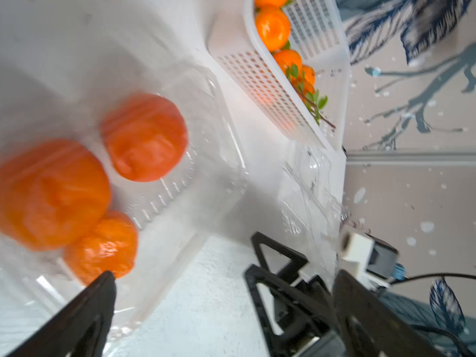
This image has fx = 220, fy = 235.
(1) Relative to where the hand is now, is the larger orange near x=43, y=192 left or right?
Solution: For the larger orange near x=43, y=192, it's left.
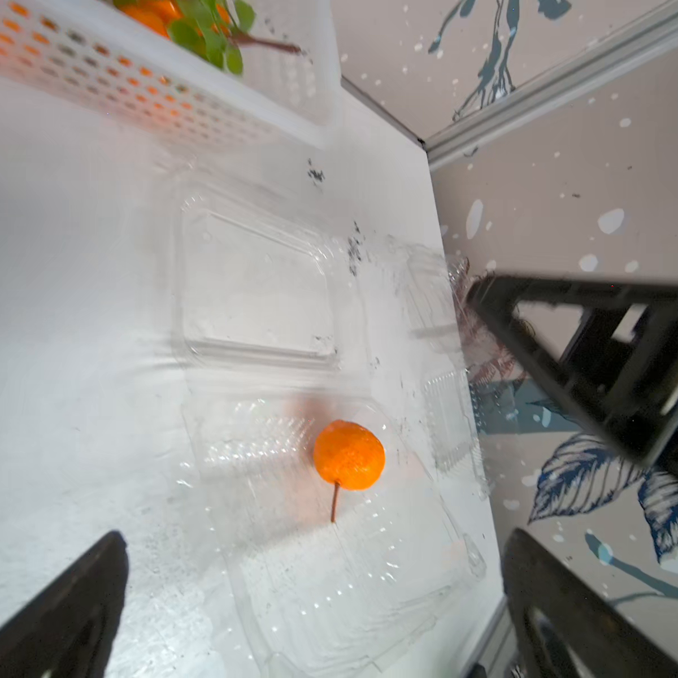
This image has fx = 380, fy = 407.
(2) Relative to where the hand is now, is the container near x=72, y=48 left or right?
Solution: For the container near x=72, y=48, it's left.
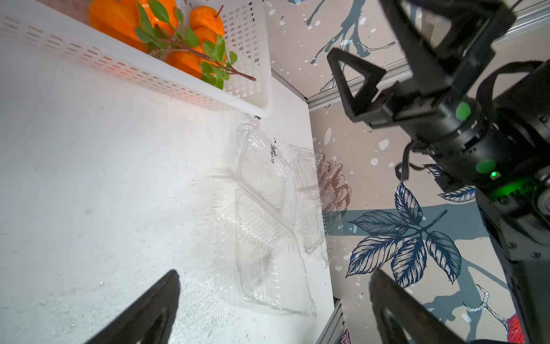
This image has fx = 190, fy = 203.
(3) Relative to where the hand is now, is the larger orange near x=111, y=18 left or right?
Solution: For the larger orange near x=111, y=18, it's left.
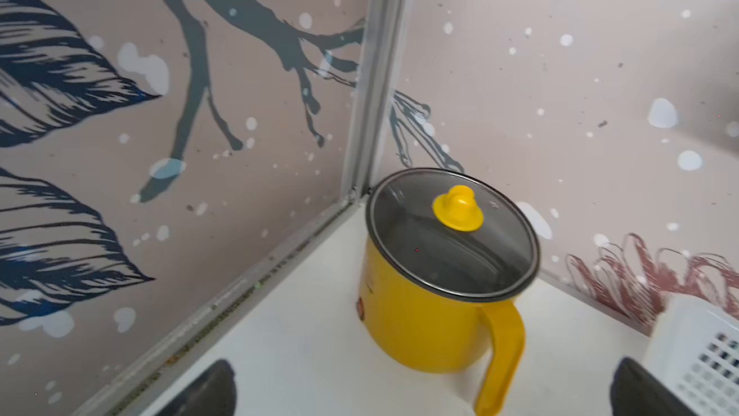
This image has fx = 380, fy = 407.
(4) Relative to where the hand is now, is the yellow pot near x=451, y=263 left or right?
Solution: For the yellow pot near x=451, y=263, it's right.
